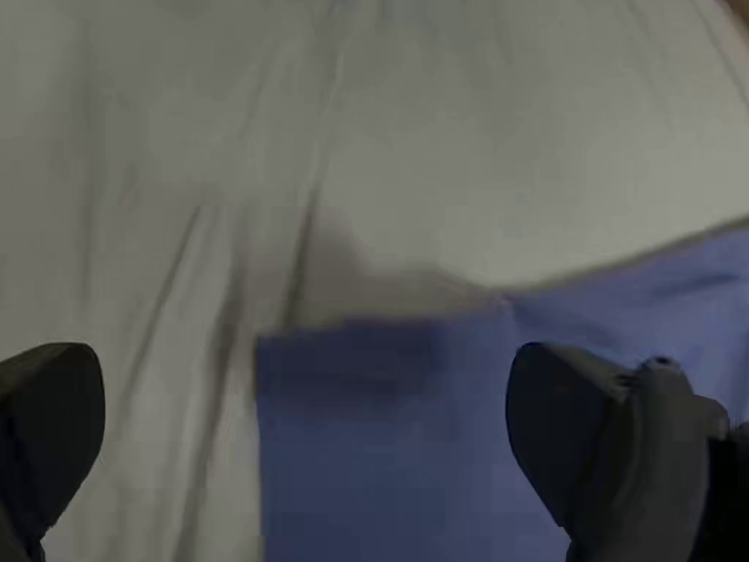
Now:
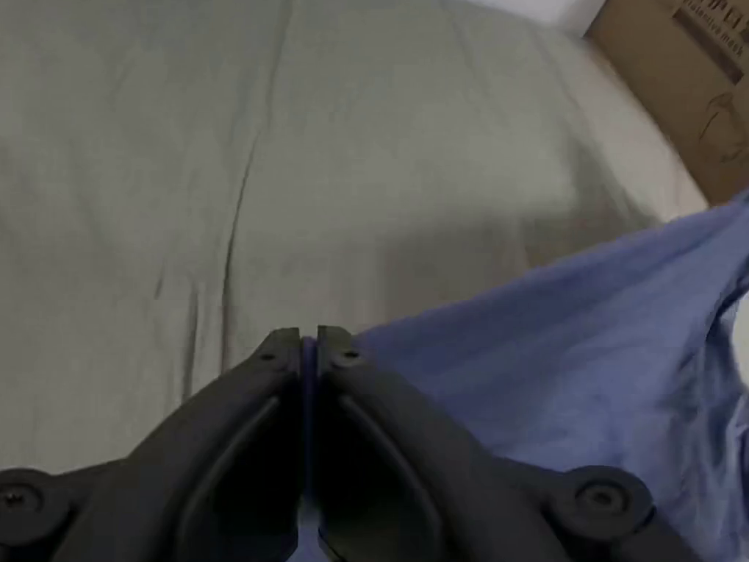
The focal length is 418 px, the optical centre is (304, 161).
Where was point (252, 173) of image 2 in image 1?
[358, 94]
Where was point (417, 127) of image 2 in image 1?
[585, 62]
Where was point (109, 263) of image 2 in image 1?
[99, 230]
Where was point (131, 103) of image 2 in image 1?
out of view
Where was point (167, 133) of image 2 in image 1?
[226, 23]
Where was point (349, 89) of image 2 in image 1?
out of view
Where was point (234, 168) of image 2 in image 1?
[328, 84]
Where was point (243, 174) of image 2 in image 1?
[343, 95]
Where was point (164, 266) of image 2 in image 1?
[191, 244]
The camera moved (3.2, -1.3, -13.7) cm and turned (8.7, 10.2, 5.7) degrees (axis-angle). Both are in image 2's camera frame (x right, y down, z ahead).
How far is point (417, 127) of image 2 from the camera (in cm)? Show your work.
Same point in image 1: (585, 62)
Lens distortion: too large to triangulate
Depth ≈ 44.8 cm
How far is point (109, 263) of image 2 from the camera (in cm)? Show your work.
Same point in image 1: (99, 230)
Lens distortion: too large to triangulate
Depth ≈ 27.2 cm
